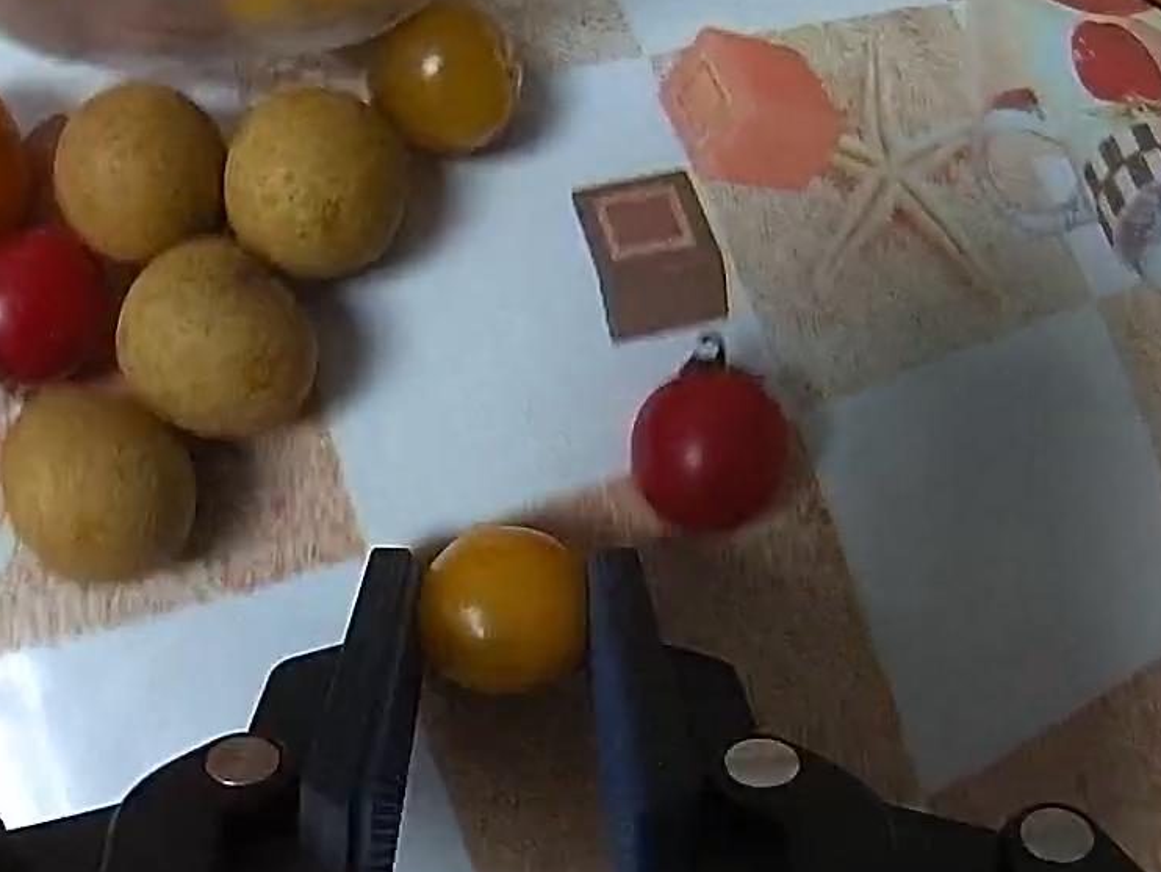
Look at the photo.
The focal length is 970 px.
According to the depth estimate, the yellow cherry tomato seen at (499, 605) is 4 in from the camera.
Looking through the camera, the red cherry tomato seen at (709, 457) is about 5 in away.
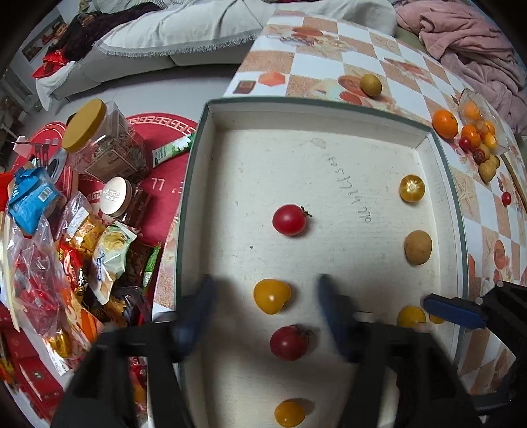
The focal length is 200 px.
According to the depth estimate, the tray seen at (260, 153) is 6 in from the camera.
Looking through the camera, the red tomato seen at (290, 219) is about 5 in away.
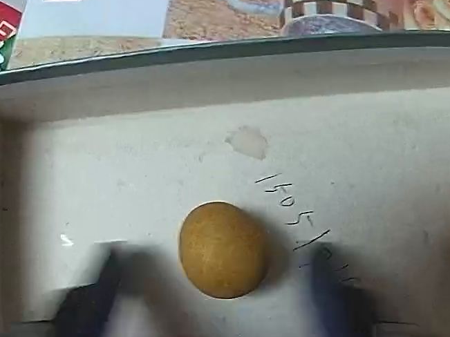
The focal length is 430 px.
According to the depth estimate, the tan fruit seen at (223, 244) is 4 in from the camera.
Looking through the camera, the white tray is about 5 in away.
